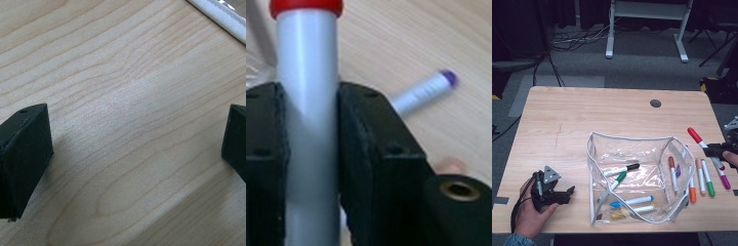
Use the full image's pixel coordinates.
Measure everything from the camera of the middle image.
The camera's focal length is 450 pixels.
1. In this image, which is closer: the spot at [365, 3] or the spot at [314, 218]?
the spot at [314, 218]
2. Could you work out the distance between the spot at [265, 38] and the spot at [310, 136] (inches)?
7.5 inches
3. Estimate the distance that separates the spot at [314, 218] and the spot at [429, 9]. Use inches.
11.3 inches
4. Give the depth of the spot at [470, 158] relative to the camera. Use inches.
13.0 inches
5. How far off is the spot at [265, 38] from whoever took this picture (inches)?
10.9 inches
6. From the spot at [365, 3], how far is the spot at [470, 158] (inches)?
5.4 inches
